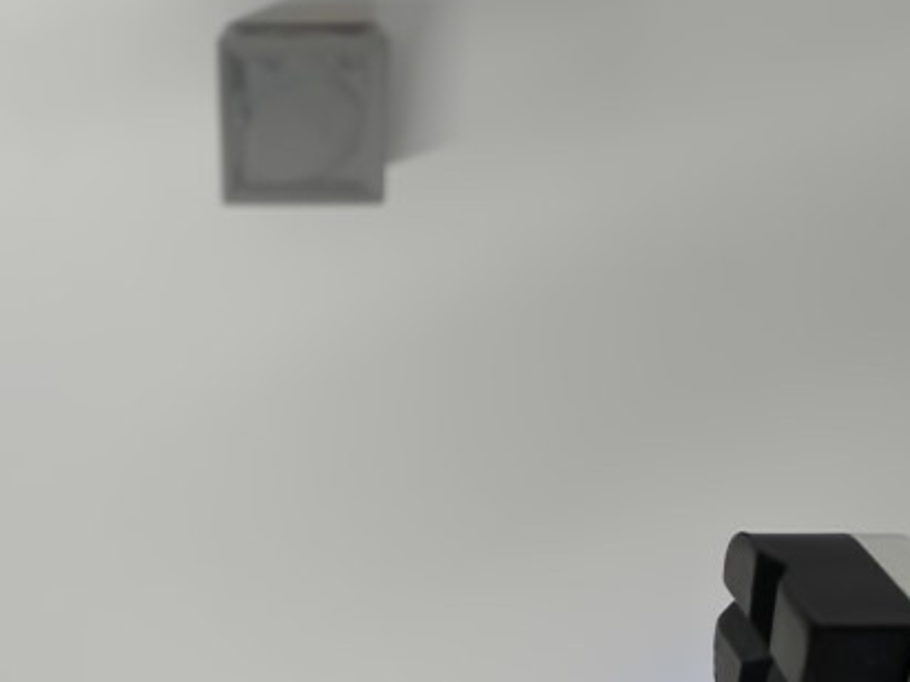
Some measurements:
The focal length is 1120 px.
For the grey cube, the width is 5.2 centimetres.
